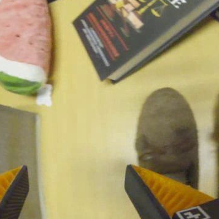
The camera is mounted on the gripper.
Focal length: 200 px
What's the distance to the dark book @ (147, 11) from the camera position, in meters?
~0.269 m.

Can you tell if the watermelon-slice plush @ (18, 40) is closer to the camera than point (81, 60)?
Yep.

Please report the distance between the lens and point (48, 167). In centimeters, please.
~34.3 cm.

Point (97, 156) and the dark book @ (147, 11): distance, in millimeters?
~278 mm.

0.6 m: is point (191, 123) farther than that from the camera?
Nope.

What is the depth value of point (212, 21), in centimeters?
~31.4 cm.

